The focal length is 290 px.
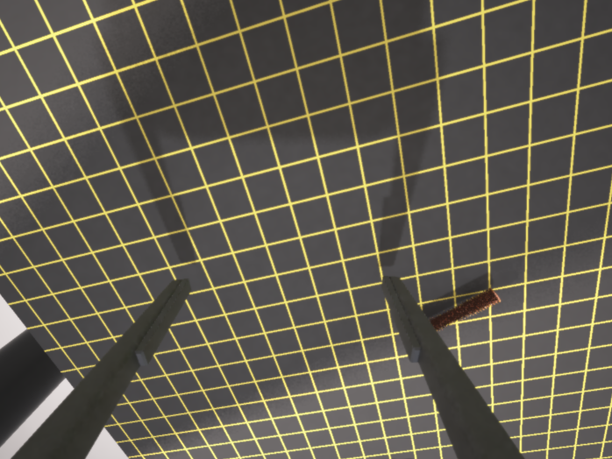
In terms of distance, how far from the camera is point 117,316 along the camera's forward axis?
117 mm

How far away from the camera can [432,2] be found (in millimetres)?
76

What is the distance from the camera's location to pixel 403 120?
0.09m

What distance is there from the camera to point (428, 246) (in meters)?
0.10

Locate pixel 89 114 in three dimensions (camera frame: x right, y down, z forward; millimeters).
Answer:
(-66, -35, 88)

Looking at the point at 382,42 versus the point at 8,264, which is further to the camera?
the point at 8,264

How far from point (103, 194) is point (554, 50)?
14.3 centimetres

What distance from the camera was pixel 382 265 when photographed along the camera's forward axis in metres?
0.10

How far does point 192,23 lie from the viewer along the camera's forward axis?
0.259 feet

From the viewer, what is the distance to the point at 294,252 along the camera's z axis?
10.4 cm

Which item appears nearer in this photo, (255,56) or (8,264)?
(255,56)

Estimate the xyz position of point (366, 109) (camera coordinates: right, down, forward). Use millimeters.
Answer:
(18, -36, 86)

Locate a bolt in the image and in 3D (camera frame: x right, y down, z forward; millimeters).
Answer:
(466, 308), at (58, 29, 104)

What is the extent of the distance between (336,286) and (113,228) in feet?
0.28

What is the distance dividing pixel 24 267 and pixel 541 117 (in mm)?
185

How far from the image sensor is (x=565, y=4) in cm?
7.5

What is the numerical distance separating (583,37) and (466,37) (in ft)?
0.10
